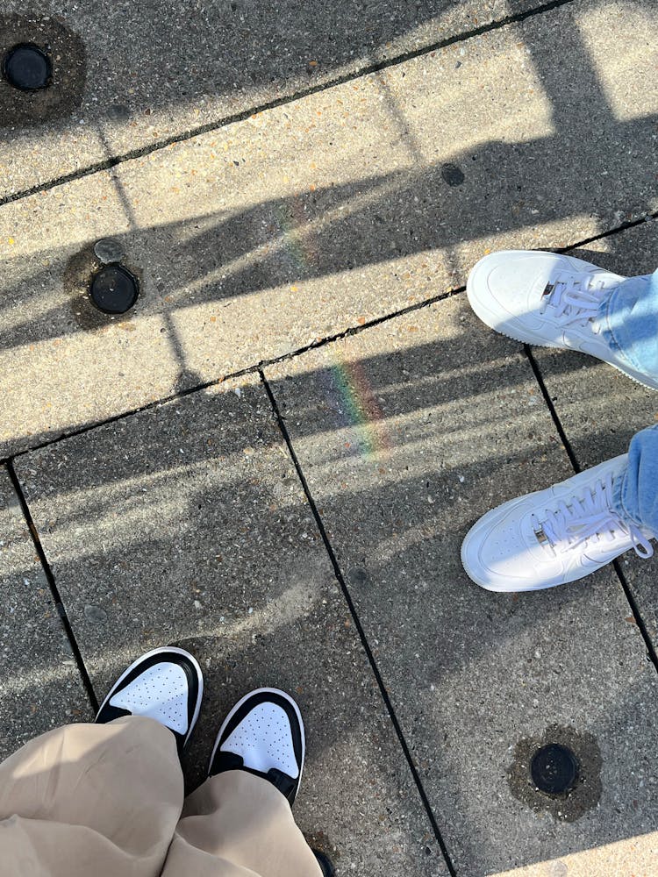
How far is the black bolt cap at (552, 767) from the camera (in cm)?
223.0
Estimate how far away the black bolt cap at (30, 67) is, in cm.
229.5
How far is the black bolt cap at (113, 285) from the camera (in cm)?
228.1
